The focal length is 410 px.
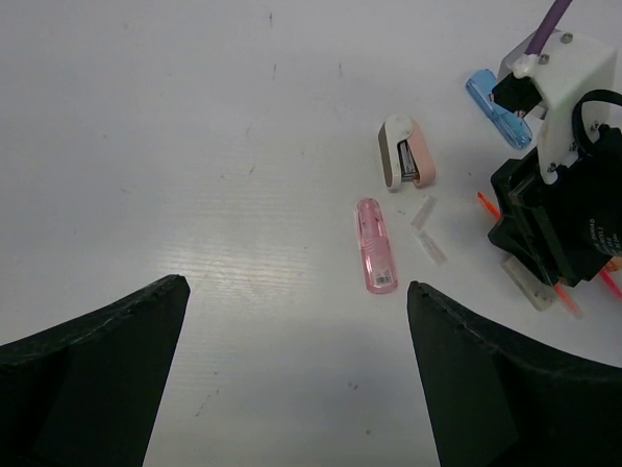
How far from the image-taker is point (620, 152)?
24.9 centimetres

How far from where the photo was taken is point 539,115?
235 millimetres

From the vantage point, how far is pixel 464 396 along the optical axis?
0.094 m

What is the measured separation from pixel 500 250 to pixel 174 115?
1.079 ft

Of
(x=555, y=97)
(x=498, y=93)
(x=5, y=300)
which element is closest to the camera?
(x=555, y=97)

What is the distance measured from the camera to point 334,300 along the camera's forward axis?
361 millimetres

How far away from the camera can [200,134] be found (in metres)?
0.383

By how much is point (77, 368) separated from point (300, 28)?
0.401 m

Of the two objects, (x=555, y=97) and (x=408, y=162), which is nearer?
(x=555, y=97)

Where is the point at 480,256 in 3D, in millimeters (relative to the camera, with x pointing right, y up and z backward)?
(156, -22, -373)

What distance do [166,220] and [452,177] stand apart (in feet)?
0.877

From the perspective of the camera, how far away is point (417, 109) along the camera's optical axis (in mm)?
397

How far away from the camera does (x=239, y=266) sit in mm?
362

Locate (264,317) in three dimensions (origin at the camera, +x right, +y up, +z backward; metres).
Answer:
(-0.041, -0.073, -0.355)

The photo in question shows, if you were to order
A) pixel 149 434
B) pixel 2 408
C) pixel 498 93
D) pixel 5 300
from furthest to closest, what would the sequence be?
pixel 5 300 → pixel 498 93 → pixel 149 434 → pixel 2 408

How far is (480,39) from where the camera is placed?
41.5 cm

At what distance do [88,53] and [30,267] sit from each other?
20.8cm

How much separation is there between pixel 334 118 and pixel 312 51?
2.88 inches

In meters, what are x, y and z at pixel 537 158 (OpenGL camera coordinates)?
(0.139, 0.046, -0.251)

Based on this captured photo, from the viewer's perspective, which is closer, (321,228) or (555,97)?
(555,97)

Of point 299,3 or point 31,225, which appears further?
point 299,3

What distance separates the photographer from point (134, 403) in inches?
4.24

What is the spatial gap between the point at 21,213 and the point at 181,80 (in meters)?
0.188
